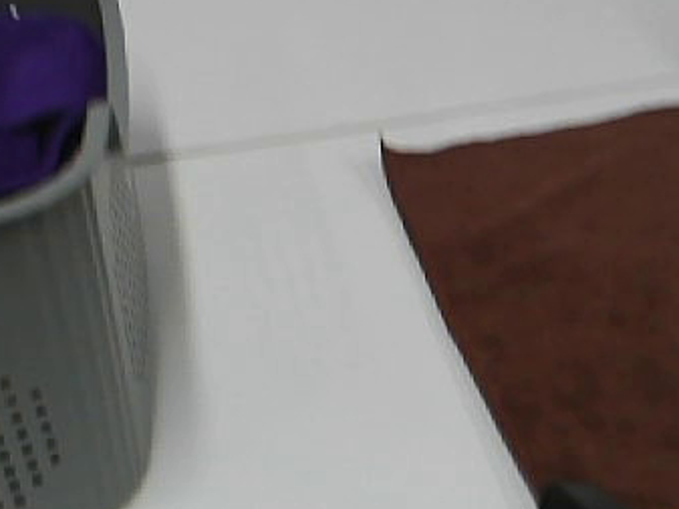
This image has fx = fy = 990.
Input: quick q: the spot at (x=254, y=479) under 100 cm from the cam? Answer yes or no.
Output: yes
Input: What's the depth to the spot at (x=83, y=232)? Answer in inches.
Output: around 15 in
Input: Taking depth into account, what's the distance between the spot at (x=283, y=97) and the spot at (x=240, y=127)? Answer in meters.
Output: around 0.05 m
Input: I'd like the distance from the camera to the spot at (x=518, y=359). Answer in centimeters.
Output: around 56 cm
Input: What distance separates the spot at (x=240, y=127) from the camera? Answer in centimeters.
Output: around 76 cm
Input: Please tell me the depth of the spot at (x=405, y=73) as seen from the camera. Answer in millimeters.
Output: around 824 mm
